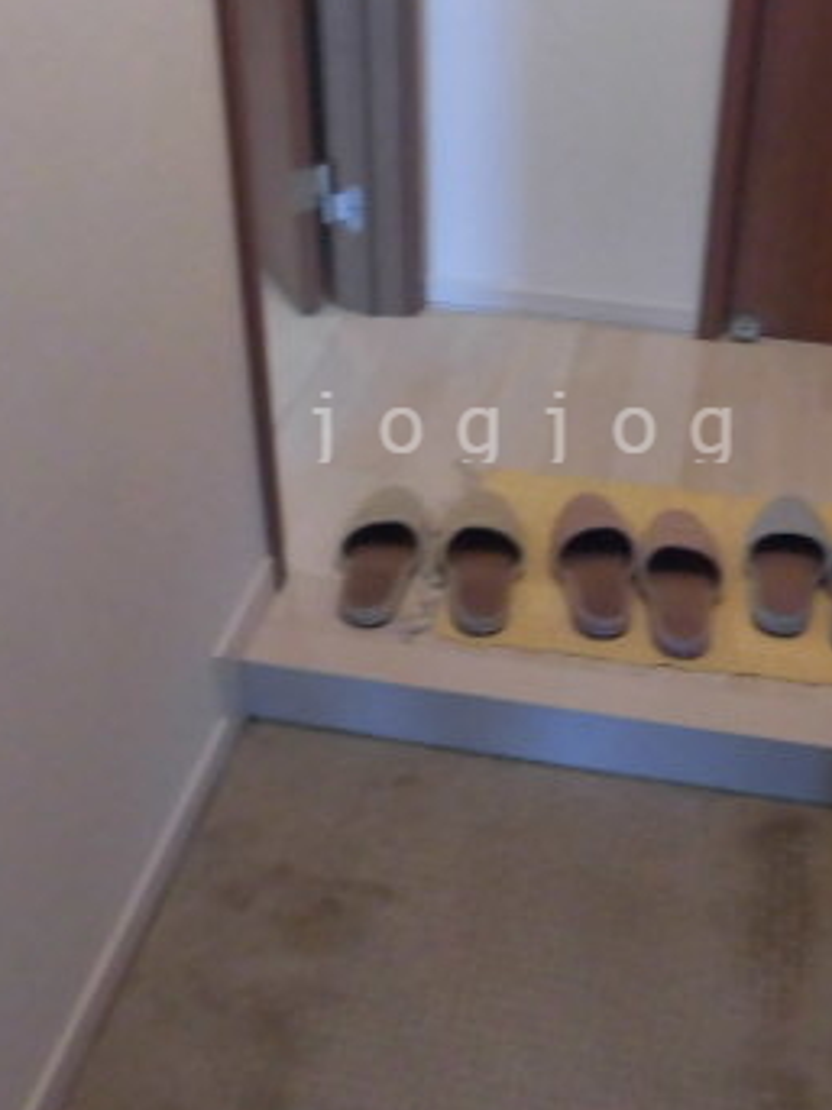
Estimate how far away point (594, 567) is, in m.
1.921
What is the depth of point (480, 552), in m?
1.924
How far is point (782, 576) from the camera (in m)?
1.926
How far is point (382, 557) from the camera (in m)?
1.932
